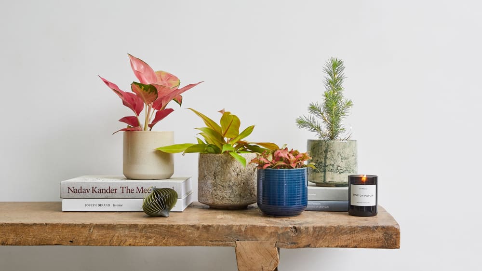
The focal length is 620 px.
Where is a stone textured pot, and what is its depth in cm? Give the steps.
Position in the image: (226, 181)
Edges: (197, 171), (255, 192)
Size in pixels = sqrt((255 - 197)^2 + (192 - 171)^2) = 62 px
True size ≈ 14.4 cm
Distance from the camera = focal length * true size / size in pixels = 620 * 14.4 / 62 = 144.0 cm
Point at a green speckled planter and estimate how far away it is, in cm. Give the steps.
Position in the image: (332, 161)
Edges: (308, 168), (356, 155)
Size in pixels = sqrt((356 - 308)^2 + (168 - 155)^2) = 50 px
True size ≈ 12.1 cm
Distance from the camera = focal length * true size / size in pixels = 620 * 12.1 / 50 = 150.0 cm
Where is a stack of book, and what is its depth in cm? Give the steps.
Position in the image: (118, 193)
Edges: (60, 195), (191, 191)
Size in pixels = sqrt((191 - 60)^2 + (195 - 191)^2) = 131 px
True size ≈ 30.4 cm
Distance from the camera = focal length * true size / size in pixels = 620 * 30.4 / 131 = 143.9 cm
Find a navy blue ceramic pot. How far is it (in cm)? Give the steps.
Position in the image: (282, 191)
Edges: (257, 192), (307, 191)
Size in pixels = sqrt((307 - 257)^2 + (192 - 191)^2) = 50 px
True size ≈ 11.0 cm
Distance from the camera = focal length * true size / size in pixels = 620 * 11.0 / 50 = 136.4 cm
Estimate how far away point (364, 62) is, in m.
1.67
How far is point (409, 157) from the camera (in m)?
1.67
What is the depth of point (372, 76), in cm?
167.3
